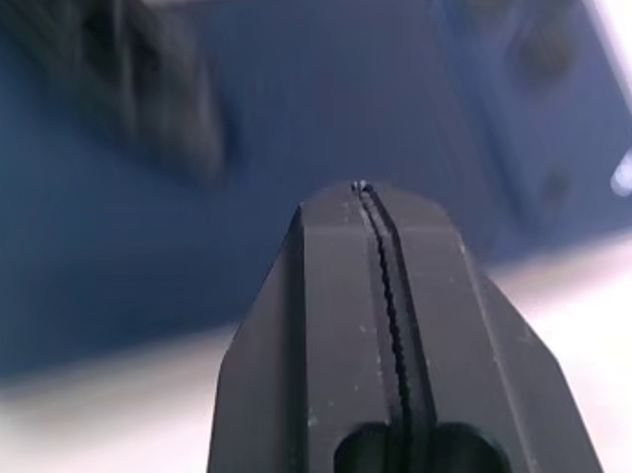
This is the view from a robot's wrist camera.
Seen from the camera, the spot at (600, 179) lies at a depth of 178 mm.
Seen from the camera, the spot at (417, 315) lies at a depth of 67 mm.
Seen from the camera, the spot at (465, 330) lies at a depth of 66 mm.
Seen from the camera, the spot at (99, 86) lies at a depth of 133 mm.
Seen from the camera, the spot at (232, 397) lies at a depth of 65 mm.
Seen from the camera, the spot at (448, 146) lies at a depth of 158 mm.
